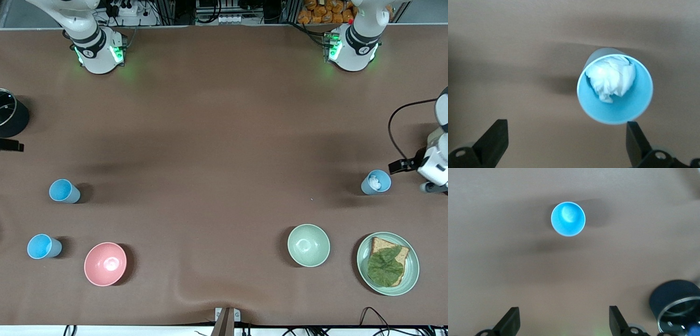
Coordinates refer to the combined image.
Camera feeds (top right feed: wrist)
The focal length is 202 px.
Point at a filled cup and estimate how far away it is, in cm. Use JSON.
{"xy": [614, 85], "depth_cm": 24.8}
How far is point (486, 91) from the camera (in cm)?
29.9
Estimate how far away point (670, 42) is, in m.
0.28
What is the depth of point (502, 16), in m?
0.27
